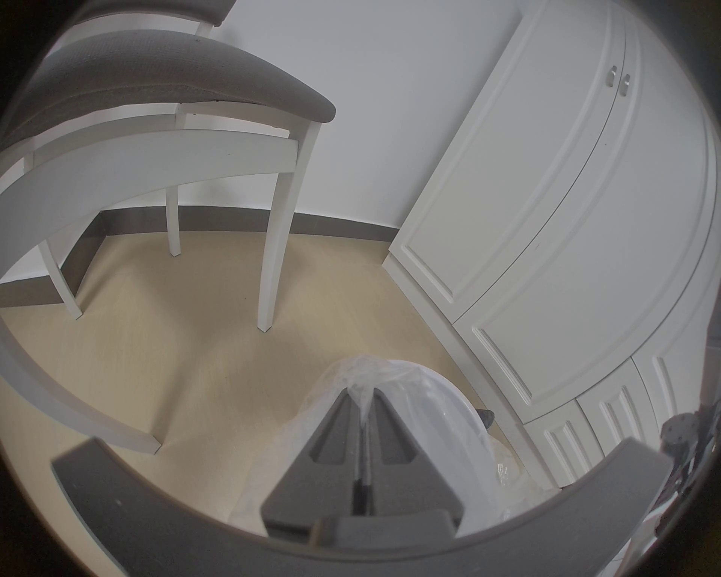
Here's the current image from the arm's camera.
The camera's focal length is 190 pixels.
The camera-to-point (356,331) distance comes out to 53.7 cm.
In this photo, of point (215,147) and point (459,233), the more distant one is point (459,233).
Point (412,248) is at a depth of 70.9 cm.
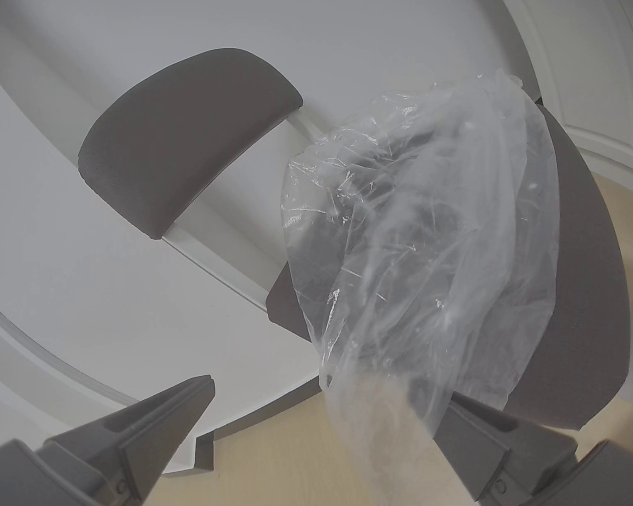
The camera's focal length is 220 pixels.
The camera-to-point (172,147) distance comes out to 23.5 cm.
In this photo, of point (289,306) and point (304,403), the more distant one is point (304,403).
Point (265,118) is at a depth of 33.3 cm.
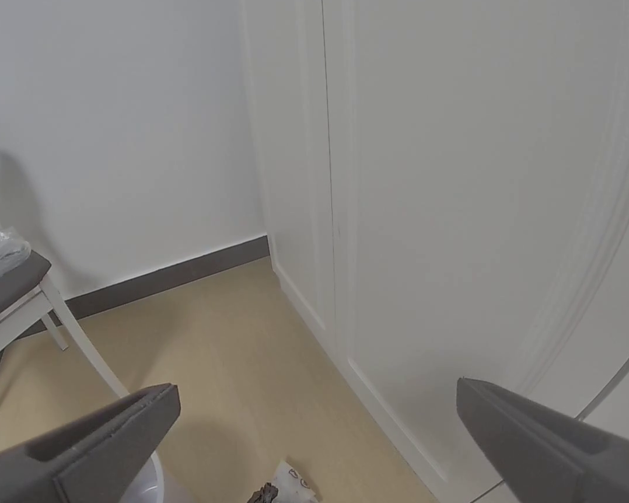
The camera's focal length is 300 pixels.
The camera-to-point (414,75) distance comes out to 23.7 cm.
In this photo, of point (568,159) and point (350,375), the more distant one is point (350,375).
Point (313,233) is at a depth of 56.9 cm.
